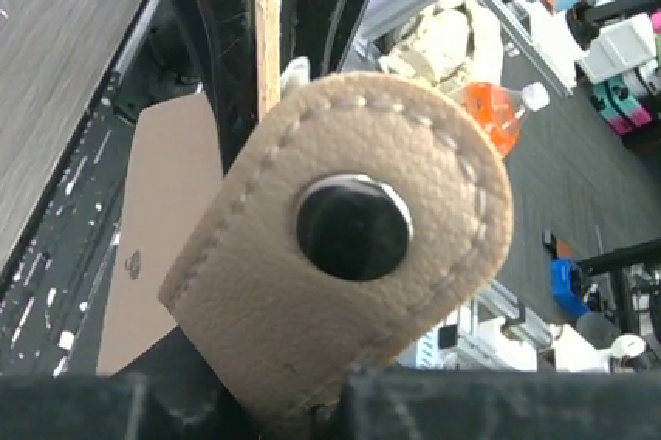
Is the tan holder small enough across to fit a 7 cm opening? (Y/N)

Y.

Quick question, how long is the tan holder, in centimeters? Tell me briefly.

Around 3.9 cm, longest side.

